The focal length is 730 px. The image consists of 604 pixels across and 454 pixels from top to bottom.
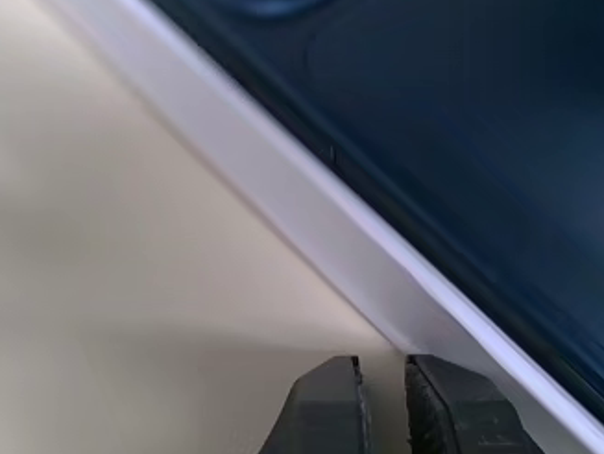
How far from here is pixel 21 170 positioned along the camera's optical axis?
114 millimetres

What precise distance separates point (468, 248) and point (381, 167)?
1.5 centimetres

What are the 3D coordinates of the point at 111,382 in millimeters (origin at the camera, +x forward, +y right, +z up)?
(99, -26, -22)

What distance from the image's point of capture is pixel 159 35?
0.107m

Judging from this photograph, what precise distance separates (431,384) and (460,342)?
0.012 metres

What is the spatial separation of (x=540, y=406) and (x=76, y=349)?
6.2cm

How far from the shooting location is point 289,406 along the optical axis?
0.249 ft

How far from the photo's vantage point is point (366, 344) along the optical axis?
4.19 inches

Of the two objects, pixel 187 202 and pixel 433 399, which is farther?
pixel 187 202

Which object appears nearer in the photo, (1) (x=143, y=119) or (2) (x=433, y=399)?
(2) (x=433, y=399)

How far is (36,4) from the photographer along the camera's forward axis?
0.129 meters

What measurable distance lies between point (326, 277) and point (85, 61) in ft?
0.181

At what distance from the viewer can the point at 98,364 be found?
0.100 m

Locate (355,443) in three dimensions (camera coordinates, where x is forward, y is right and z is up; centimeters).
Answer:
(7.0, 0.5, -2.1)

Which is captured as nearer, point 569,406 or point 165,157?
point 569,406

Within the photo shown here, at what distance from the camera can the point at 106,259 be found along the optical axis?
0.108 m

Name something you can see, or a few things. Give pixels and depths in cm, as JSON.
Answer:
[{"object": "white cardboard box", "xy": [281, 183], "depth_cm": 10.2}]

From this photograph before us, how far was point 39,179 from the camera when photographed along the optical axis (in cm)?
11.3
